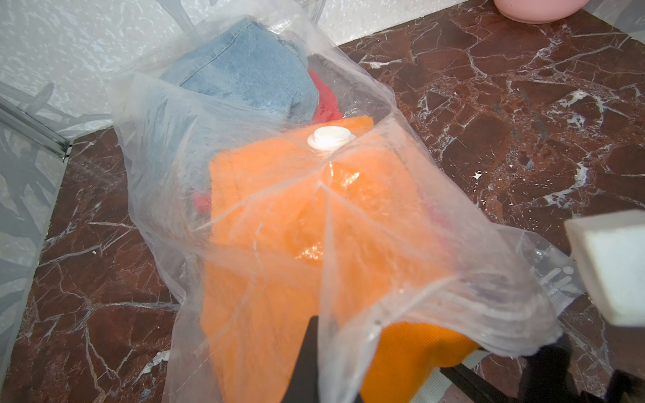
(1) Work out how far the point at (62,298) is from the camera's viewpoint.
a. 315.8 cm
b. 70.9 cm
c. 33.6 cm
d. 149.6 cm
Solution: c. 33.6 cm
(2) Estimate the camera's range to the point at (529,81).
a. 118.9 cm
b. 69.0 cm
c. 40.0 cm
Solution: c. 40.0 cm
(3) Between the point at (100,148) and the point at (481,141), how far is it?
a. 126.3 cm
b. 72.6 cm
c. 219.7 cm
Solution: b. 72.6 cm
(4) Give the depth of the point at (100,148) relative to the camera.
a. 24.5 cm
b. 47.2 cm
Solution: b. 47.2 cm
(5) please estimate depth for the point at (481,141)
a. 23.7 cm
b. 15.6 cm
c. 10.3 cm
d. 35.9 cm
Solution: d. 35.9 cm
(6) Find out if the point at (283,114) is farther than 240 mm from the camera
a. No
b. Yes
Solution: b. Yes
